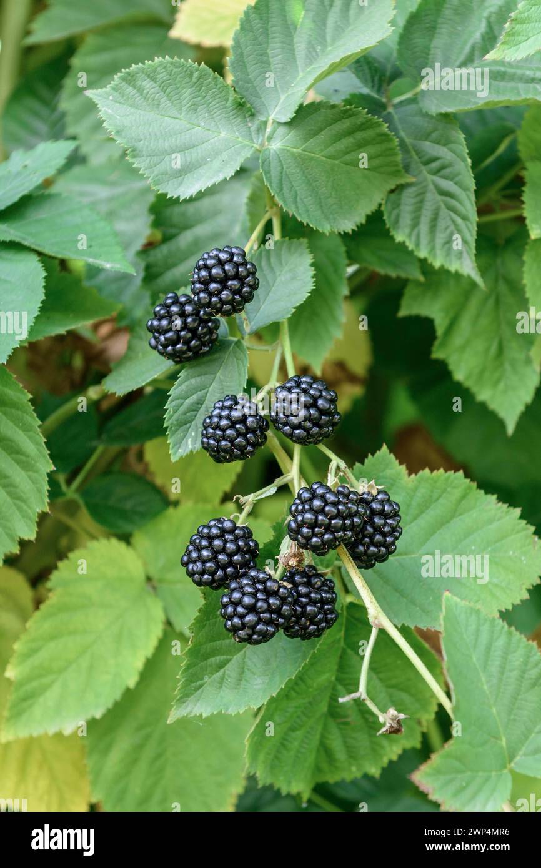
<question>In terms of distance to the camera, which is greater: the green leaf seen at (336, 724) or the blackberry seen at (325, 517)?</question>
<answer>the green leaf</answer>
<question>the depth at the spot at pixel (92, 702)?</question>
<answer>421 millimeters</answer>
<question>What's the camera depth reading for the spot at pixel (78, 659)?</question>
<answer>428 millimeters</answer>
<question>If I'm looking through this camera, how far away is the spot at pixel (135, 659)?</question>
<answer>429 millimeters</answer>
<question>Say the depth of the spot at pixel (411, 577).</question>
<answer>374 millimeters</answer>
